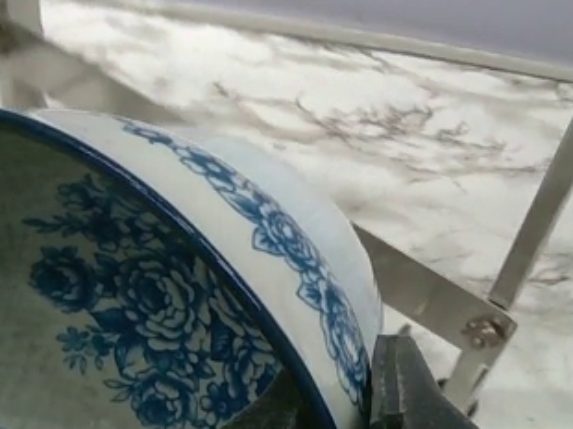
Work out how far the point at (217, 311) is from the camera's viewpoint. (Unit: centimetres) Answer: About 15.9 cm.
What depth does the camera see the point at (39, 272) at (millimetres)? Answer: 168 mm, roughly.
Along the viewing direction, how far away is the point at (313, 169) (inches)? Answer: Around 17.0 in.
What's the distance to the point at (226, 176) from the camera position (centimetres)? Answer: The camera is 11.4 cm from the point at (226, 176).
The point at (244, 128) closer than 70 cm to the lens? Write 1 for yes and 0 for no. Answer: 1
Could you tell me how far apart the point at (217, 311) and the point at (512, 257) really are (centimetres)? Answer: I'd say 13.1 cm.
